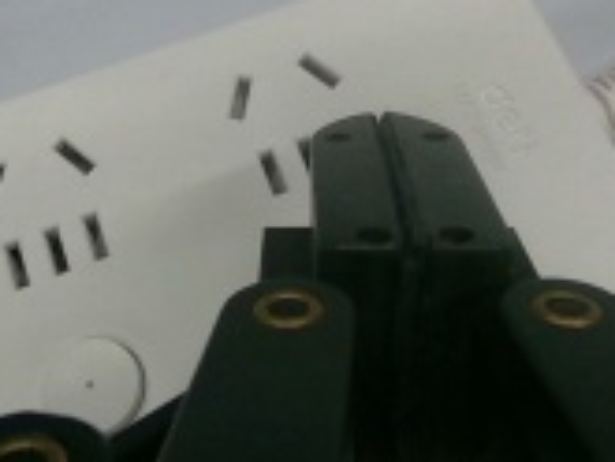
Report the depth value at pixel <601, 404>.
about 6.6 centimeters
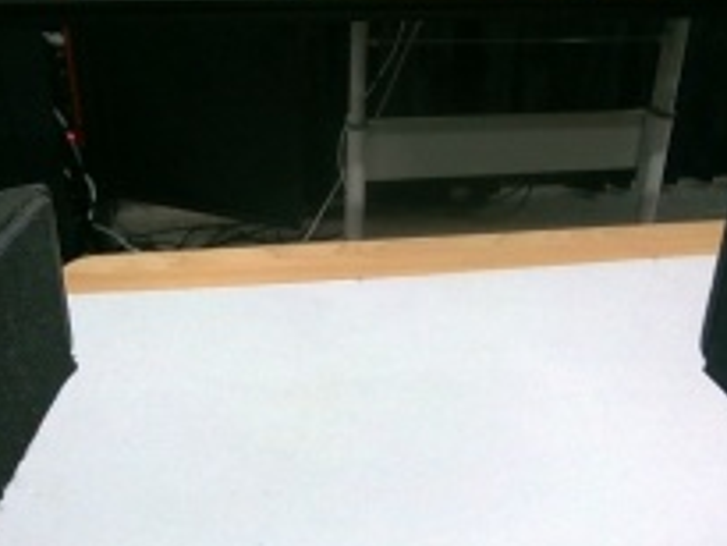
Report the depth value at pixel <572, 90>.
about 242.0 centimeters
